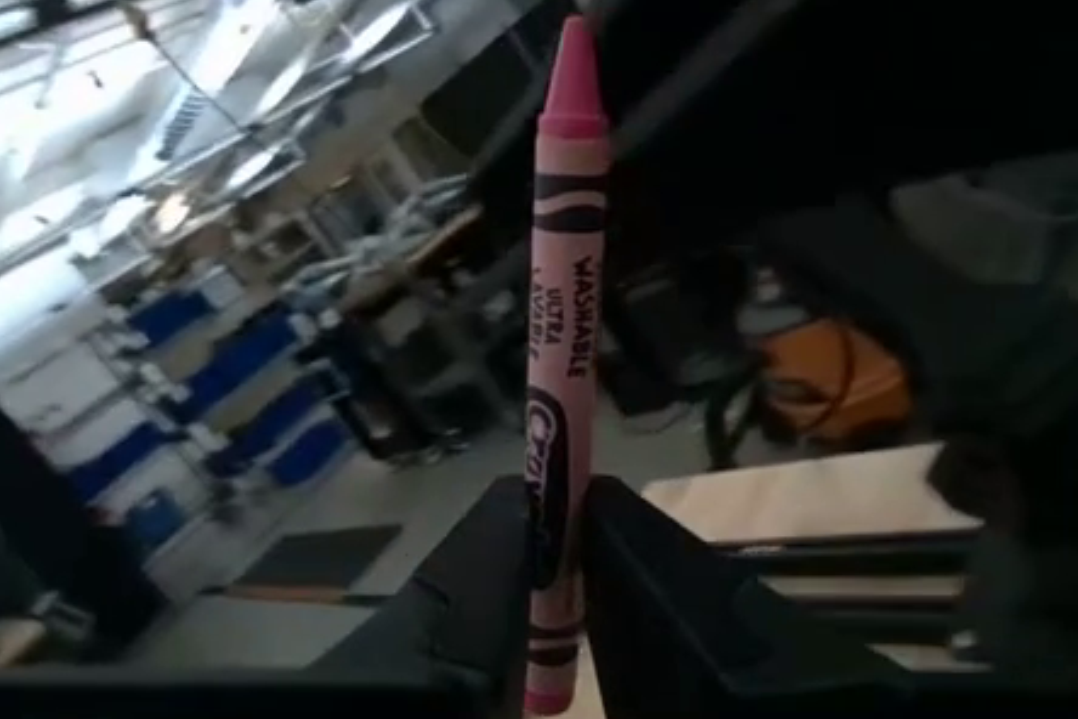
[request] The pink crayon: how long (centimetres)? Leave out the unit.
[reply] 8.9
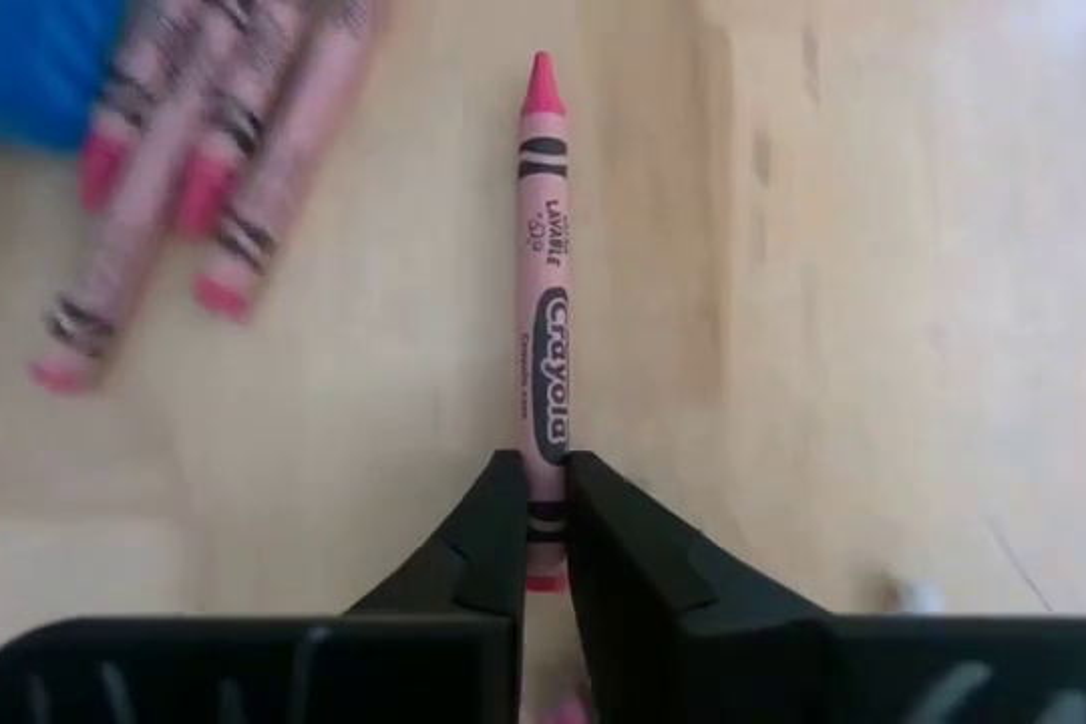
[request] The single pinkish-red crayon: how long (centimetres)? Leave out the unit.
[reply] 9.2
